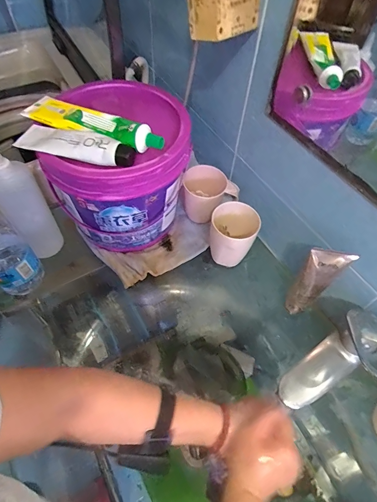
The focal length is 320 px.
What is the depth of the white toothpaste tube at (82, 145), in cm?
41.8
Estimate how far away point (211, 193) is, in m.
0.56
